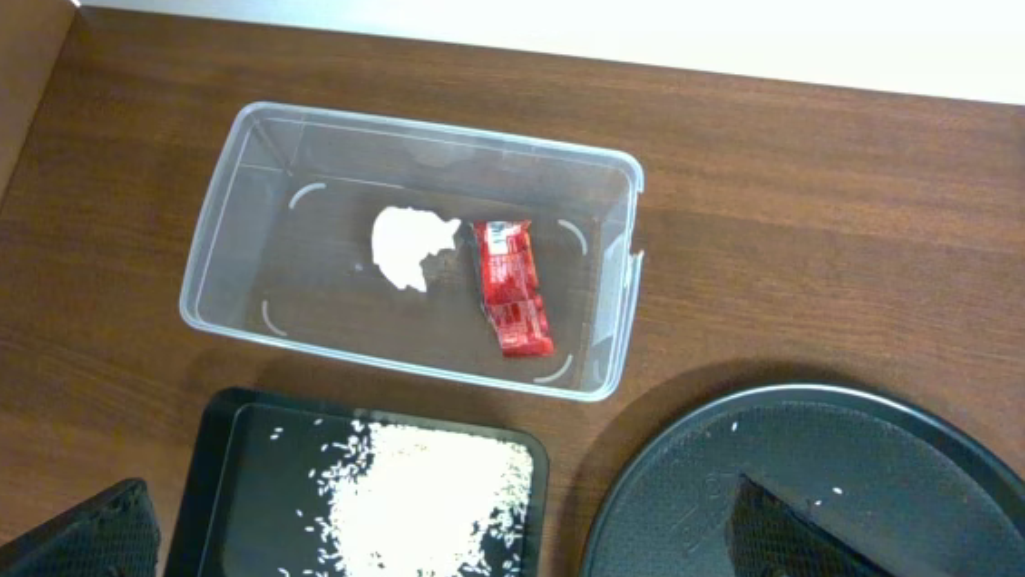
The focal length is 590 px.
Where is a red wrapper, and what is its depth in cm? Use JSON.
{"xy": [510, 298], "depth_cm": 49.8}
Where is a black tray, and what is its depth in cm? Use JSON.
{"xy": [240, 537], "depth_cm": 47.0}
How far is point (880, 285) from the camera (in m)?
0.498
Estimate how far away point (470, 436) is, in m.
0.478
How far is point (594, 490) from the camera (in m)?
0.467
